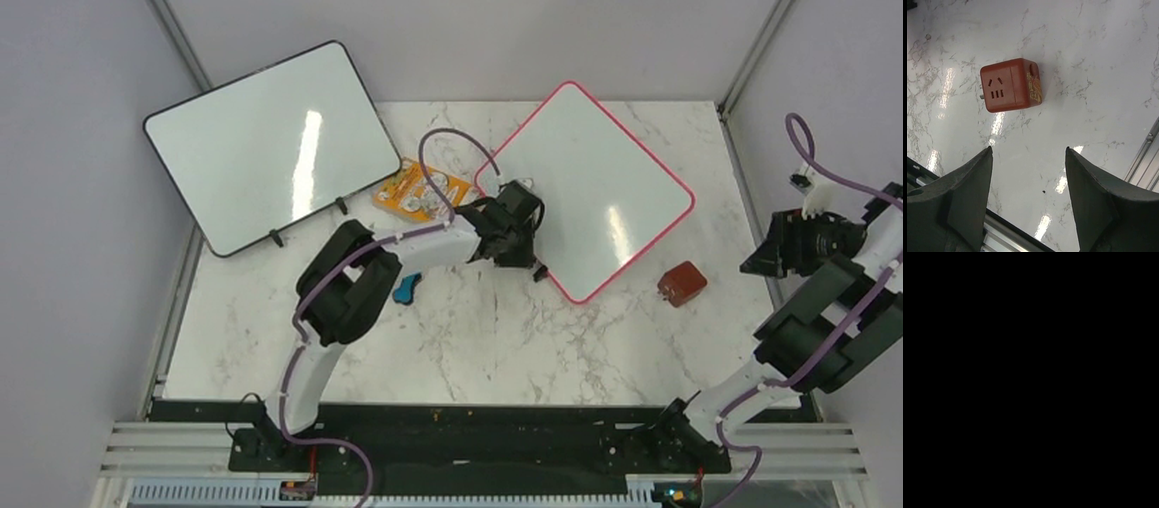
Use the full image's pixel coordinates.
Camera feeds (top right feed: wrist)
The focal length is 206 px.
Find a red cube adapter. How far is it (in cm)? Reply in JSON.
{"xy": [1011, 85], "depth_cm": 23.3}
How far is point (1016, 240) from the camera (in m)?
0.343
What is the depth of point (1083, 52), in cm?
25.4
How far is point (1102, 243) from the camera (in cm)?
7.7
